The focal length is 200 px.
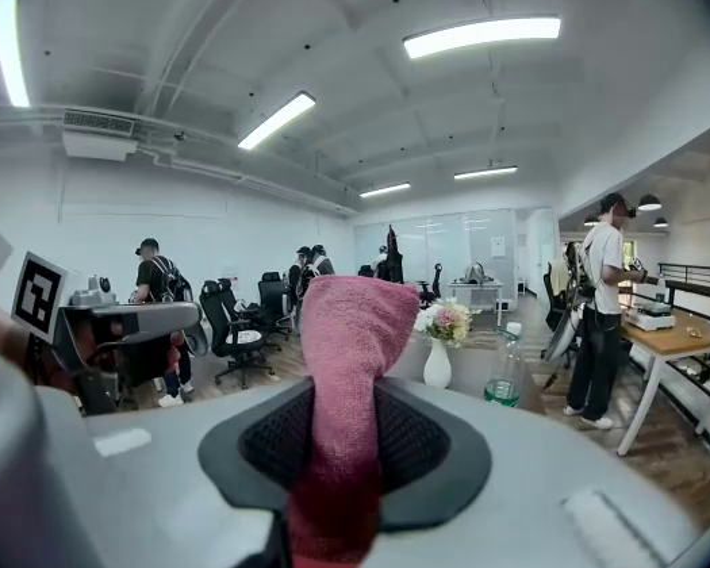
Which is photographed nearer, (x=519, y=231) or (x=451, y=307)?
(x=451, y=307)

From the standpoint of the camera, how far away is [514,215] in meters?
3.888

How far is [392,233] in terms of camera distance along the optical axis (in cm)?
264.8

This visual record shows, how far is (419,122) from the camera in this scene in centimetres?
289.9

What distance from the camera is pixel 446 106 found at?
2.419 metres

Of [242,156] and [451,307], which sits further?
[242,156]

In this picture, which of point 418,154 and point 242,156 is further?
point 418,154

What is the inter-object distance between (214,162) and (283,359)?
2996 mm

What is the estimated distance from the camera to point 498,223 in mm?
4096

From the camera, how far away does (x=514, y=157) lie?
3.522 metres

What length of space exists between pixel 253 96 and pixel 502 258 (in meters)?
5.554

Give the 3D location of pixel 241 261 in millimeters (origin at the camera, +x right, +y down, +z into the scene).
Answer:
(-1971, -383, 3238)

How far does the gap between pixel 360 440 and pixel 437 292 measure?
4.809 meters

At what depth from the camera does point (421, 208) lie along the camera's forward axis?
4.965 m

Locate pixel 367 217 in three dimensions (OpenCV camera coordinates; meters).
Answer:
(0.359, -1.928, 5.702)

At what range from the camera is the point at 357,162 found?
171.88 inches

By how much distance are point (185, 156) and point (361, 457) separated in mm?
3443

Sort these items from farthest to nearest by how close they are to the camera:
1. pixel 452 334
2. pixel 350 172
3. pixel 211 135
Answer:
pixel 350 172 > pixel 211 135 > pixel 452 334

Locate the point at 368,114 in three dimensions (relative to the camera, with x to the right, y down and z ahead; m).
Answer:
(0.246, -2.743, 2.724)

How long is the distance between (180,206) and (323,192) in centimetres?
298.1

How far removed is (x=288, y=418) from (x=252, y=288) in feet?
12.285

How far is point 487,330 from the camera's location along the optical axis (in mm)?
3186

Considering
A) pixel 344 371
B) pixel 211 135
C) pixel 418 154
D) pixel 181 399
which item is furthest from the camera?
pixel 418 154
